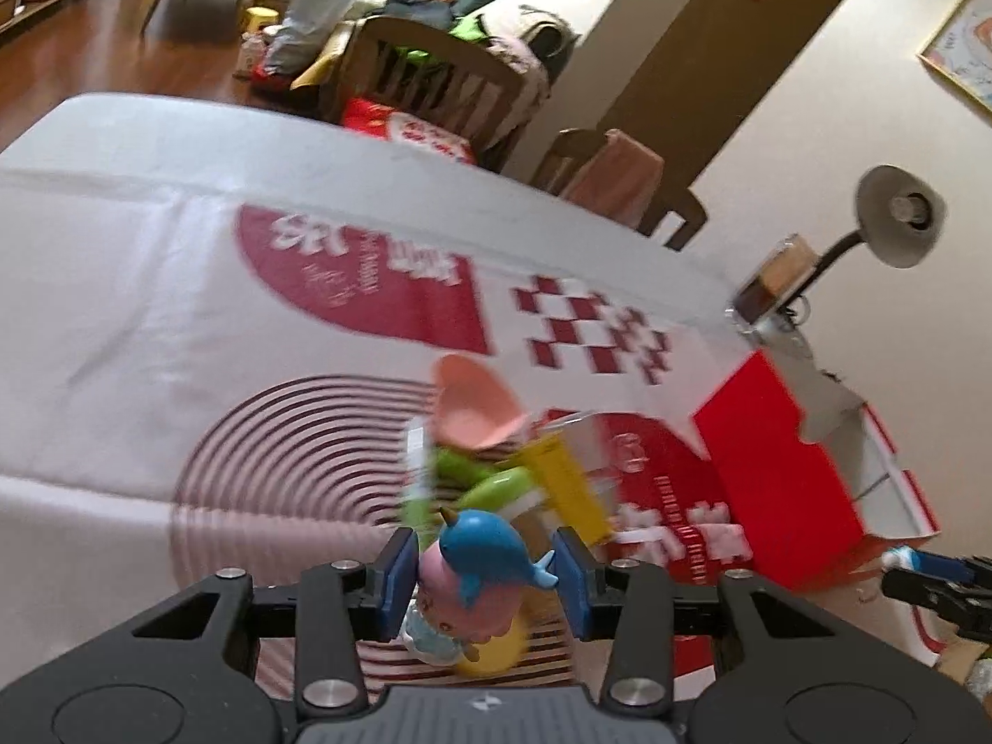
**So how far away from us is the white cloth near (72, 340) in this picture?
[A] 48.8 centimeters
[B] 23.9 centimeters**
B

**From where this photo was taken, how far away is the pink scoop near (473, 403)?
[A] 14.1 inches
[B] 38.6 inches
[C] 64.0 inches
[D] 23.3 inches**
A

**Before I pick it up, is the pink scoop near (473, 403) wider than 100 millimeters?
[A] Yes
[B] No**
B

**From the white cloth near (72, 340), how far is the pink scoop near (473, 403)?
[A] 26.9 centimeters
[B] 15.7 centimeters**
A

